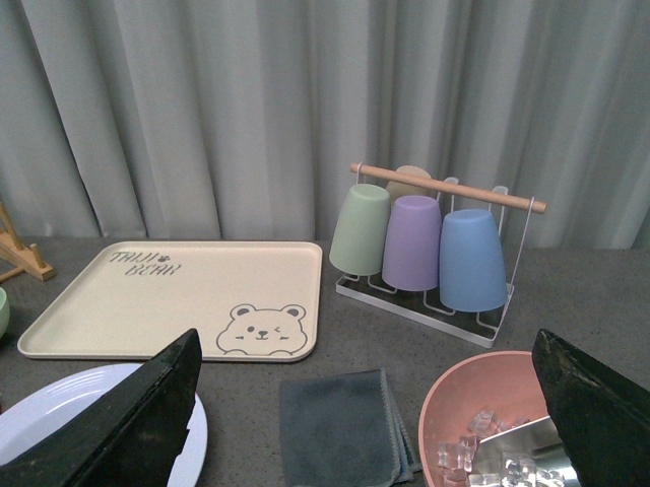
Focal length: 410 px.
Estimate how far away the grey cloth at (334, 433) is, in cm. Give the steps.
Actual size ≈ 12.3 cm
Edge pixels: (281, 440), (404, 425)
Size in the image = √((404 − 281)² + (440 − 425)²) = 124 px
Distance from the camera = focal length × actual size / size in the image = 410 × 12.3 / 124 = 40.7 cm
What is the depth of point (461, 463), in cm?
33.8
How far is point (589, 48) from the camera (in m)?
0.576
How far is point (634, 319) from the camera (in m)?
0.553
